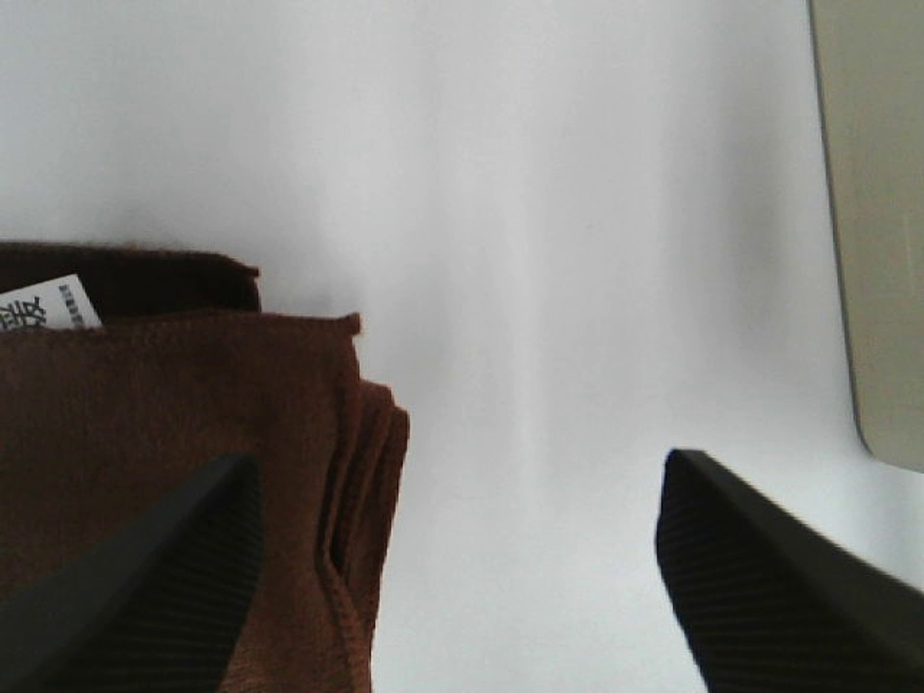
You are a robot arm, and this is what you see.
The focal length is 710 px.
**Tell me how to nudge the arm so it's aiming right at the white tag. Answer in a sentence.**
Move 10 centimeters left and 1 centimeter up.

